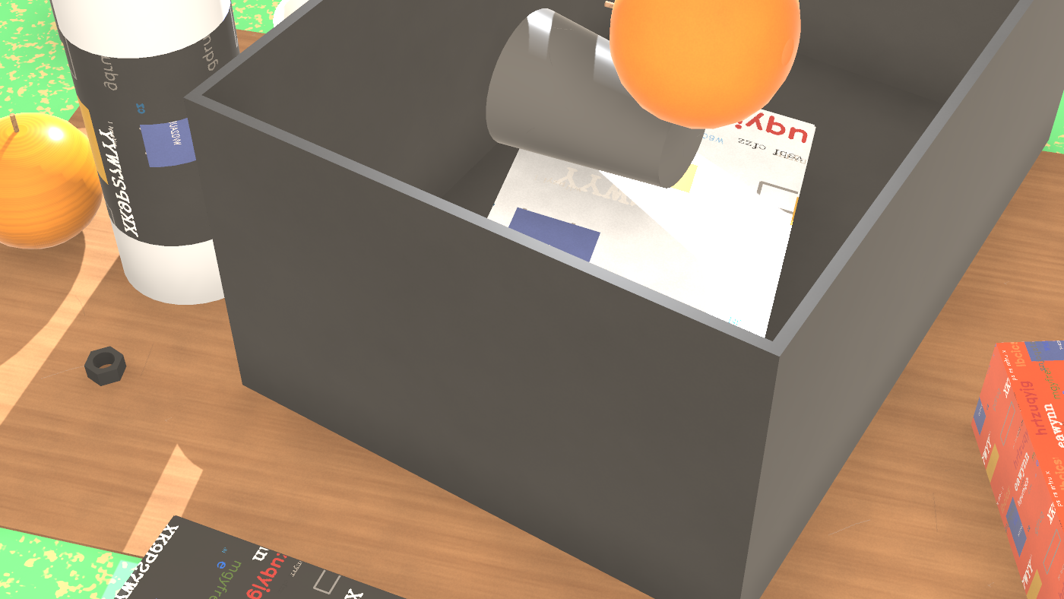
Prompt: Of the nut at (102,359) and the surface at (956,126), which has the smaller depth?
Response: The closer one is the surface at (956,126).

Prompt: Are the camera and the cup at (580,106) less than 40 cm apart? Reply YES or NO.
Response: NO

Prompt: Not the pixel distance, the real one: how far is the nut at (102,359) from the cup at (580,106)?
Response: Around 25.7 cm.

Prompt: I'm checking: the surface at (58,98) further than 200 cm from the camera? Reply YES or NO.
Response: NO

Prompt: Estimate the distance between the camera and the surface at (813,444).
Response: That's 61.3 cm.

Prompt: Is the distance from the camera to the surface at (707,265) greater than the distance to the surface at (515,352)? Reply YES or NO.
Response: YES

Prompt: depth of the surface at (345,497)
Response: Around 67.9 cm.

